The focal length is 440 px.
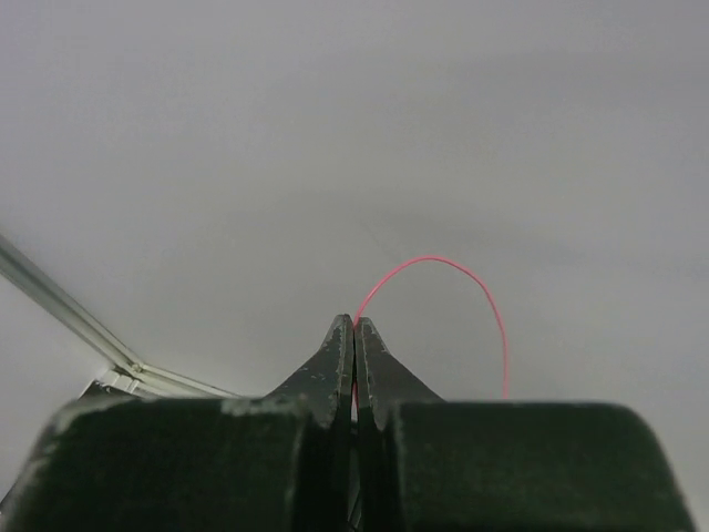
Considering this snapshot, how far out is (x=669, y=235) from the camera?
0.663 feet

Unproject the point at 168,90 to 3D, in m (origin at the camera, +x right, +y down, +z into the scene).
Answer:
(-0.109, -0.104, 0.247)

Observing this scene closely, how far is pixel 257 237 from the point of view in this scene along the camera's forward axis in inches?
13.24

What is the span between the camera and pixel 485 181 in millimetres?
216

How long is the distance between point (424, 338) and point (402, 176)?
0.172 metres

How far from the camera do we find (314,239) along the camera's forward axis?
0.312 metres

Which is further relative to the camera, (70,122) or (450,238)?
(70,122)

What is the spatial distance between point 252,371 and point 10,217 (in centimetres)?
33.6

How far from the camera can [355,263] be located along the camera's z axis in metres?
0.316

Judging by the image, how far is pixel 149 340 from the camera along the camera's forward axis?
2.200ft

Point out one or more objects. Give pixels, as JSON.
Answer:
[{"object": "thin pink cable", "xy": [427, 258]}]

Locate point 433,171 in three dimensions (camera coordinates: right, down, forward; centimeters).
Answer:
(3.9, -5.1, 22.4)

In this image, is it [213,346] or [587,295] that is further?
[213,346]

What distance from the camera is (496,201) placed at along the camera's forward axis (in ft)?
0.736

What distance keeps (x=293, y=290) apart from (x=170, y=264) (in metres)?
0.141

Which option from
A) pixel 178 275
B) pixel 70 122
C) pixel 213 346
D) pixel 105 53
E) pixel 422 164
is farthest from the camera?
pixel 213 346

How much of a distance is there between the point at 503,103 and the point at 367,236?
128 mm

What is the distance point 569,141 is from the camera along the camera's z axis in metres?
0.184
